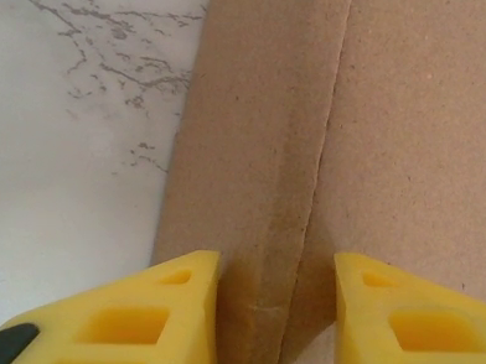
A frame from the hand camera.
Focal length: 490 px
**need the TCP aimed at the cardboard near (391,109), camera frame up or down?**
up

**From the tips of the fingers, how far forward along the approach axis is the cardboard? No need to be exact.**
3 cm

